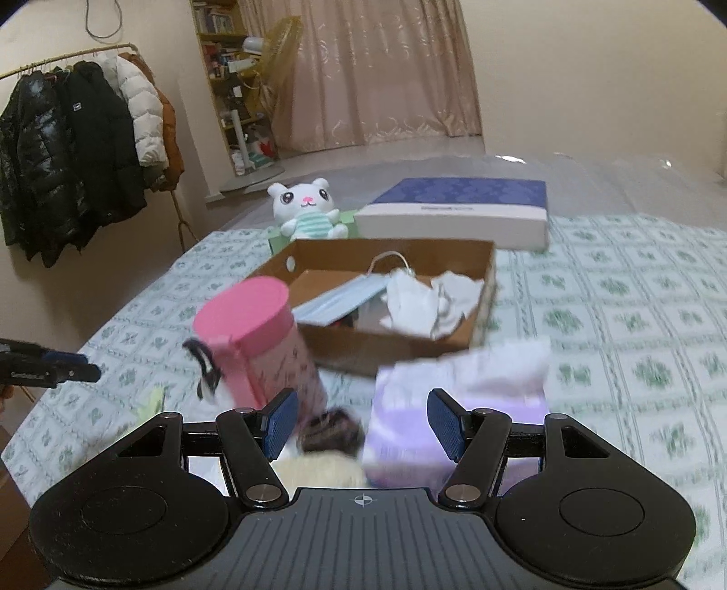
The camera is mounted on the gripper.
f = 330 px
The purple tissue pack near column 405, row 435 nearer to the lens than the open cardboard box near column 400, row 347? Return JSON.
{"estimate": true}
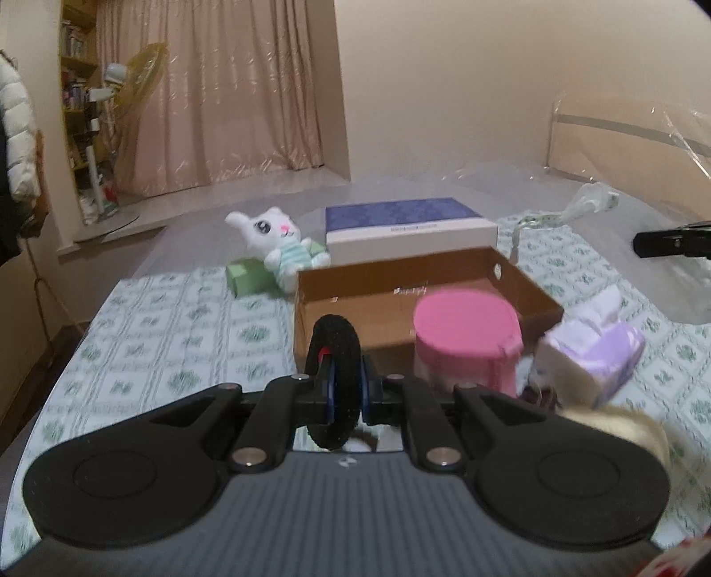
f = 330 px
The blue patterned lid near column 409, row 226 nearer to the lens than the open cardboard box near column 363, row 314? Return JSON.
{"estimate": false}
